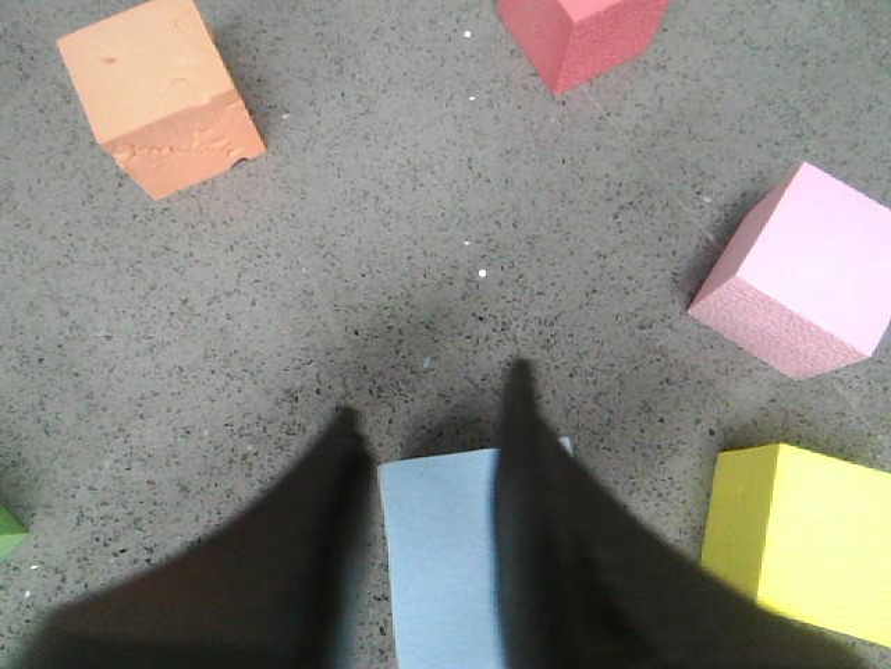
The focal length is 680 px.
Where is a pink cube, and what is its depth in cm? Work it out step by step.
Position in the image: (797, 289)
Edges: (763, 359), (864, 195)
Size in the image = √((864 - 763)² + (359 - 195)²) = 193 px
Actual size ≈ 8.2 cm
Distance = focal length · actual size / size in the image = 680 · 8.2 / 193 = 28.9 cm
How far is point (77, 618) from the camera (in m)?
0.06
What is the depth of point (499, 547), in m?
0.12
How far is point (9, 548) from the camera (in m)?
0.30
